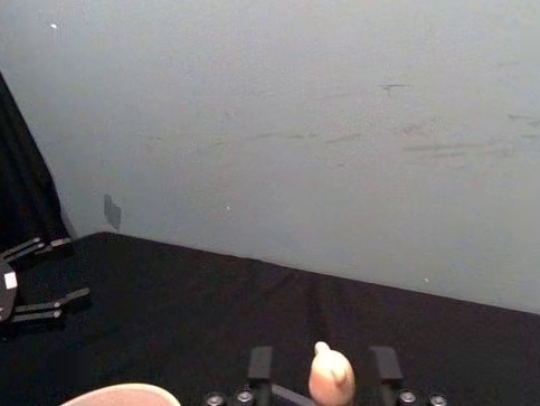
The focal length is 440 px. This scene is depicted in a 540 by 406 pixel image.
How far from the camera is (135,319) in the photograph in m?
0.556

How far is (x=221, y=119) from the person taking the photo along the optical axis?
565 millimetres

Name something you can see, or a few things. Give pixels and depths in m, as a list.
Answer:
- spoon (330,398): 0.143 m

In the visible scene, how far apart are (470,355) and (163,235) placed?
54.9 centimetres

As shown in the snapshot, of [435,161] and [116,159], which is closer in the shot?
[435,161]

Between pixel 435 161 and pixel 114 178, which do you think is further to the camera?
pixel 114 178

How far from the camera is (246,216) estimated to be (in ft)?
2.007

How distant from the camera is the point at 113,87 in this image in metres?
0.690

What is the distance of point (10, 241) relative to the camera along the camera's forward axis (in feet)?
3.221

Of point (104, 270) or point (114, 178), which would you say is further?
point (114, 178)

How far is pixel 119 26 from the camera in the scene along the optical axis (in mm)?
620

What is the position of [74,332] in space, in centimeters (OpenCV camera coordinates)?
(-24.4, 16.3, 55.9)

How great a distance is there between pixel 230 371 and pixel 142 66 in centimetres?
42.8

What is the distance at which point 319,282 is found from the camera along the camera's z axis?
522 mm

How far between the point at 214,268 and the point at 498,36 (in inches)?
17.69

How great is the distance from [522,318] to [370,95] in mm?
251

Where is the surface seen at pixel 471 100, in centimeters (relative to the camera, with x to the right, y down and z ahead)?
(16.9, -8.7, 36.1)

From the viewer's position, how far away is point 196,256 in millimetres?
680
